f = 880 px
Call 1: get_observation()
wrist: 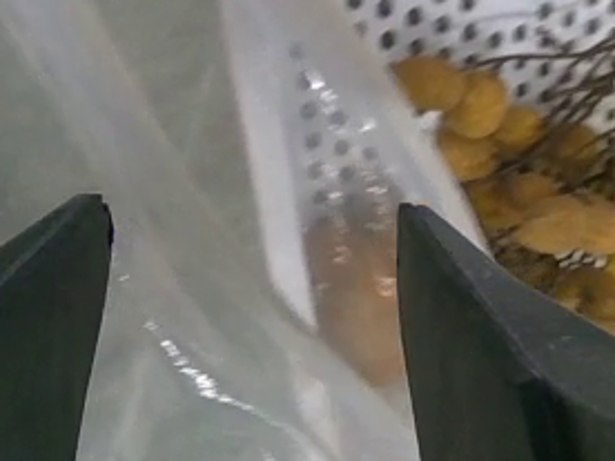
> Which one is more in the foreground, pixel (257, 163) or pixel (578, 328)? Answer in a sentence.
Between pixel (257, 163) and pixel (578, 328), the lens is nearest to pixel (578, 328).
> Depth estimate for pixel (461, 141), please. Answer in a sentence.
From the viewpoint of this photo, pixel (461, 141) is 30.8 cm away.
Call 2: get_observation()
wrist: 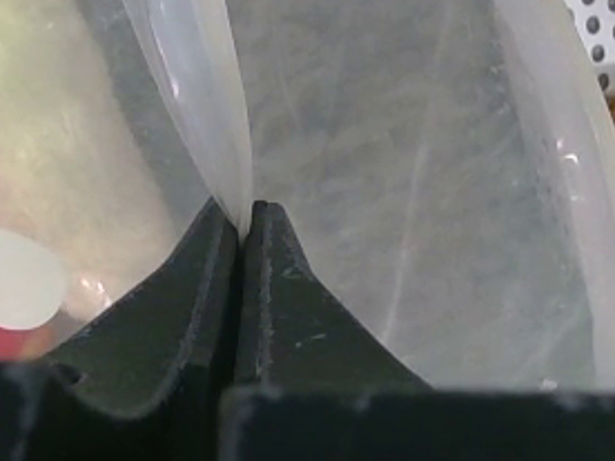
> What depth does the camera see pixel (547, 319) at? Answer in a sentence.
Along the camera's viewing axis, pixel (547, 319) is 38.4 cm out.
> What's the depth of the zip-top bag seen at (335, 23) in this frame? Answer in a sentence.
The estimated depth of the zip-top bag seen at (335, 23) from the camera is 32.0 cm.
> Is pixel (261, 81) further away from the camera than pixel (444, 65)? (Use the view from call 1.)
no
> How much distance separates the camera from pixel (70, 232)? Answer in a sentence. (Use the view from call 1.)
Pixel (70, 232) is at a depth of 12.5 cm.
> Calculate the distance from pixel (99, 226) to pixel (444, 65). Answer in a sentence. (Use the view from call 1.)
The Euclidean distance from pixel (99, 226) to pixel (444, 65) measures 17.2 cm.
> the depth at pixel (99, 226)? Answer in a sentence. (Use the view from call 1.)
The estimated depth of pixel (99, 226) from the camera is 14.0 cm.
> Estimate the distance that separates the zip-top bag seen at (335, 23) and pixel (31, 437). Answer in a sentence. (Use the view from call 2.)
The direct distance between the zip-top bag seen at (335, 23) and pixel (31, 437) works out to 29.6 cm.
